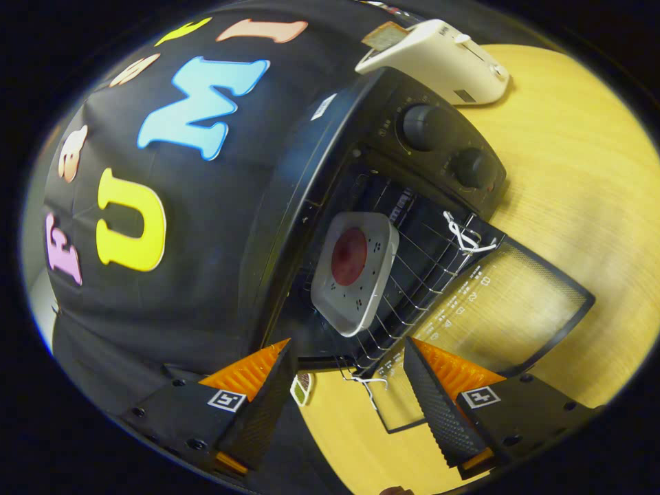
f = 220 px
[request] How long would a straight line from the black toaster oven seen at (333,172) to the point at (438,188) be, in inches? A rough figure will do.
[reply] 3 inches
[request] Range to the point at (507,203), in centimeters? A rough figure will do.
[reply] 17 centimeters
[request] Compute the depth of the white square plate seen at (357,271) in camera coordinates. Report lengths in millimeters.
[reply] 259 millimeters
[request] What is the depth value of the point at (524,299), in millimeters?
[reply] 130 millimeters
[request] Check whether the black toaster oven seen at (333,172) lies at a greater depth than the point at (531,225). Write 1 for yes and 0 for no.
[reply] 0
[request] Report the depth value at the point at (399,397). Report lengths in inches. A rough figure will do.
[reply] 8 inches
